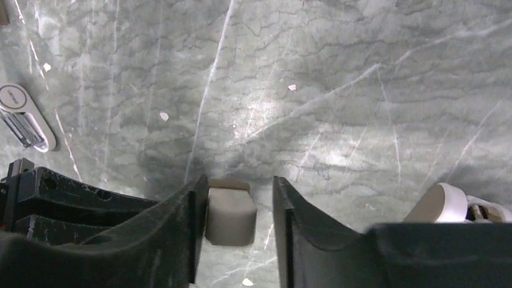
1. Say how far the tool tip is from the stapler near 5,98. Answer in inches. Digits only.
9
